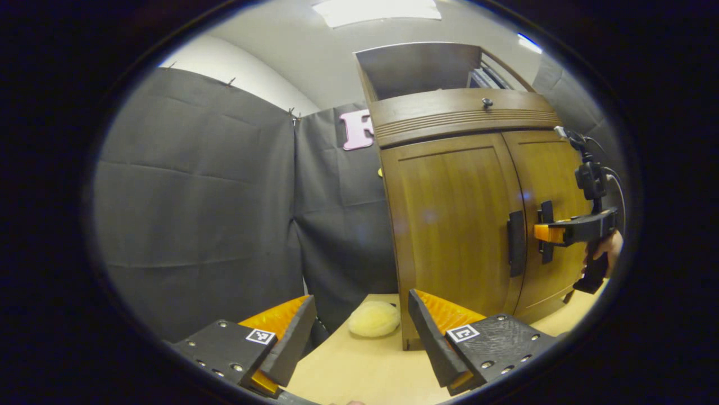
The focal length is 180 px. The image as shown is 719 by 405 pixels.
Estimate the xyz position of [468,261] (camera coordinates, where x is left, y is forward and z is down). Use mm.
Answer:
(-221, 298, 126)

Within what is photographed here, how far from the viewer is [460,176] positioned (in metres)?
0.313

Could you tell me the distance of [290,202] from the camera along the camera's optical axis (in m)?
1.001

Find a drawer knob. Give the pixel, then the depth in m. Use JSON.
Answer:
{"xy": [487, 103], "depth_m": 0.278}

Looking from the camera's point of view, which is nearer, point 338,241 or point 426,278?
point 426,278

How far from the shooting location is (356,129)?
3.504 feet

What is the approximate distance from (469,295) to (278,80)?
308.3 centimetres

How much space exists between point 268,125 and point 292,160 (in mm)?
338

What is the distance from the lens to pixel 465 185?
1.012 ft

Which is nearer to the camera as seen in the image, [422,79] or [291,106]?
[422,79]

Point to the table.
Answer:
(359, 365)

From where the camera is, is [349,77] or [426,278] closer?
[426,278]

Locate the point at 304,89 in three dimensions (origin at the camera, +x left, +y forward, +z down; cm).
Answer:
(90.4, 228.9, -218.5)

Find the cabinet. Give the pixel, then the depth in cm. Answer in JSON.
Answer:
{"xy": [467, 185], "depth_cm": 30.8}

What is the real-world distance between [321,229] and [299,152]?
24.37 inches

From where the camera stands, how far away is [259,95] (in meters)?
1.462

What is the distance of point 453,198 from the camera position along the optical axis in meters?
0.317

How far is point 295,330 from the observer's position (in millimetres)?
83

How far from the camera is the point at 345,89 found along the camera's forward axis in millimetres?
2376

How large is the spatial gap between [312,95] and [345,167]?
2480 mm
